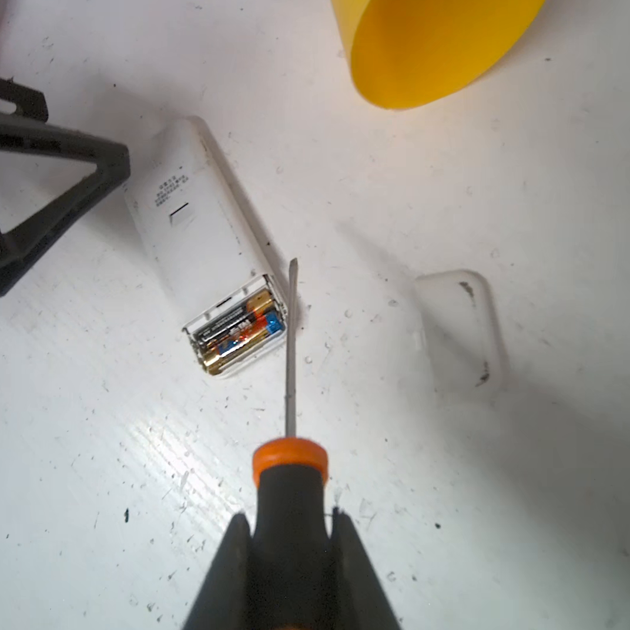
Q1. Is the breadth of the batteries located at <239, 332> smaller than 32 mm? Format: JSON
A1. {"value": true}

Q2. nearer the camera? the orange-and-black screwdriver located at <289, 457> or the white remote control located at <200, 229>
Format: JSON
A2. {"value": "orange-and-black screwdriver"}

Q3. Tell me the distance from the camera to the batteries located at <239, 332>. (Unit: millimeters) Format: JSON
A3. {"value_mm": 193}

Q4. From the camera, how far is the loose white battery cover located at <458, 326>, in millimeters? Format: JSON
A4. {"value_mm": 172}

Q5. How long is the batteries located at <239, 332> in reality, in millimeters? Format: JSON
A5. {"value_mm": 45}

